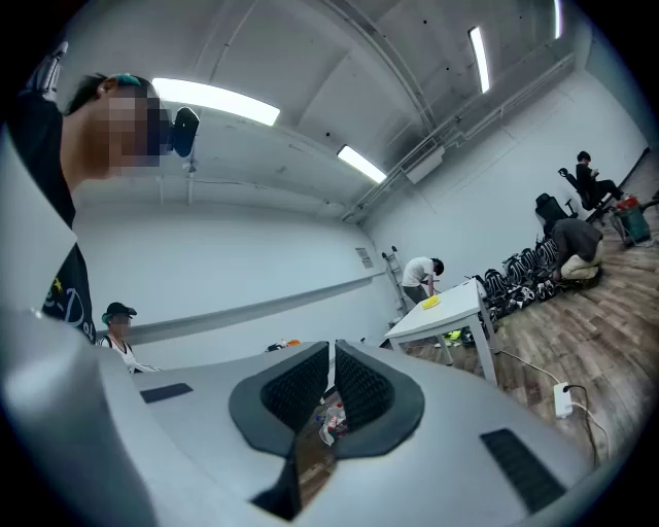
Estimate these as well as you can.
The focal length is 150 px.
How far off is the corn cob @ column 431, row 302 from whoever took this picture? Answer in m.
1.2
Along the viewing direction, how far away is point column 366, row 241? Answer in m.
4.4
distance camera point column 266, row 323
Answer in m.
1.8
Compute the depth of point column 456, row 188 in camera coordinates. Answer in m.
2.8
